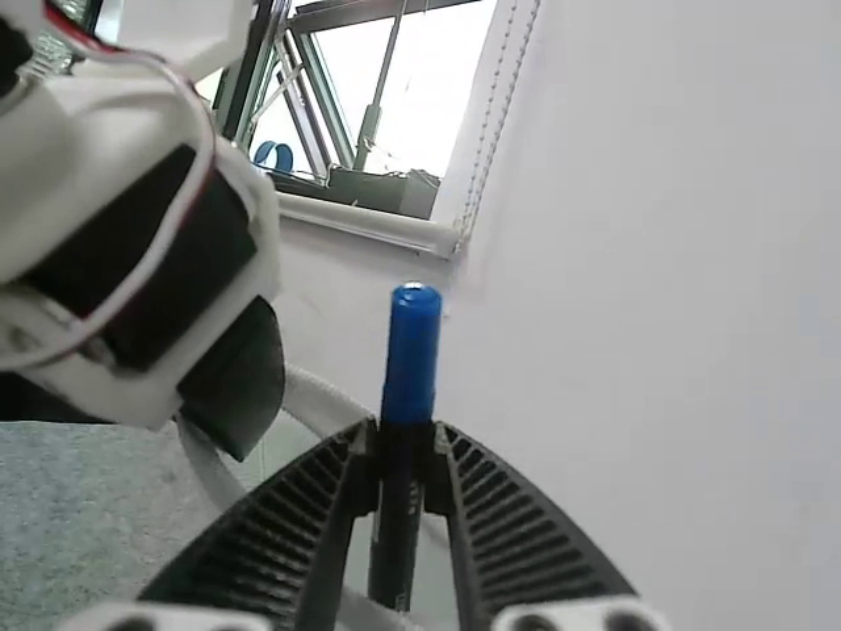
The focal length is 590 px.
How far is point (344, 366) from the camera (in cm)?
64.1
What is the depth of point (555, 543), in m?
0.09
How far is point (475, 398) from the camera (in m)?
0.52
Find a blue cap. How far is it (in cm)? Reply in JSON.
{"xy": [411, 356], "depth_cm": 12.5}
